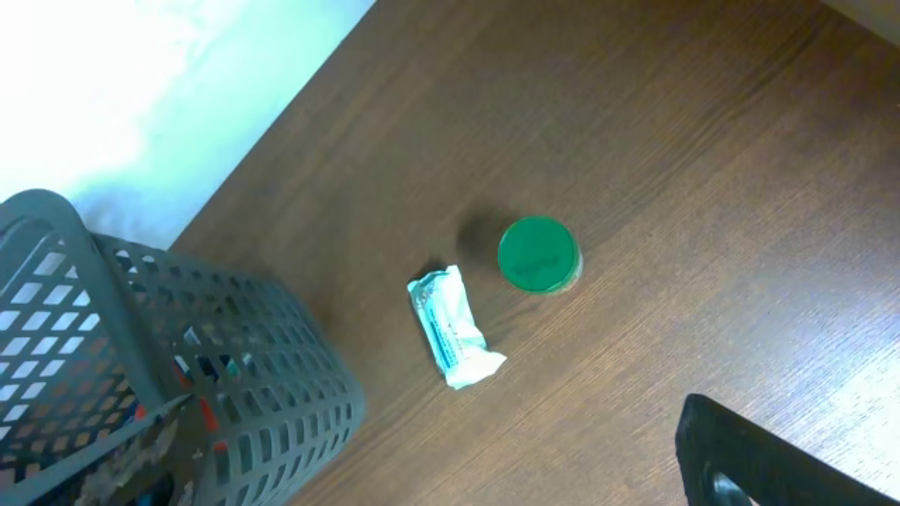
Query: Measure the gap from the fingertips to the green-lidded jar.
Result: 31 cm
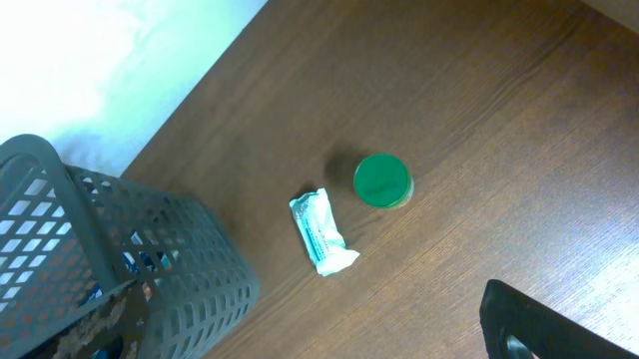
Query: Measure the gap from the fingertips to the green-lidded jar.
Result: 31 cm
